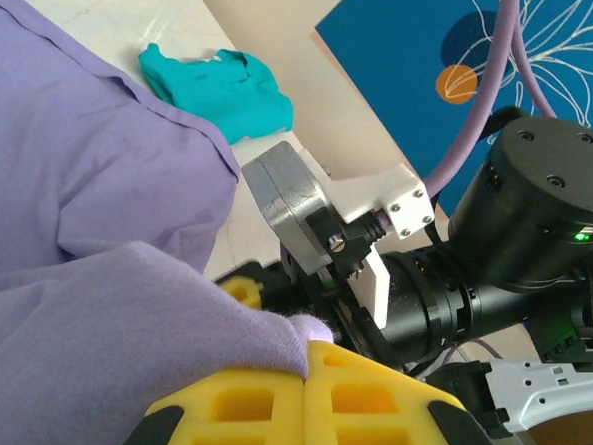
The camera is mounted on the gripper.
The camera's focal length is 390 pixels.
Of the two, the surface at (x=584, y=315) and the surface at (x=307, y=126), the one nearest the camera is the surface at (x=584, y=315).
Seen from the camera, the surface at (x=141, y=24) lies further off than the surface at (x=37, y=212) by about 22.4 centimetres.
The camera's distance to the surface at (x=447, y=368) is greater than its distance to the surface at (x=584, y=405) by 6.9 centimetres.
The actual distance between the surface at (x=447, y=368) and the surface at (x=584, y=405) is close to 12.5 centimetres.
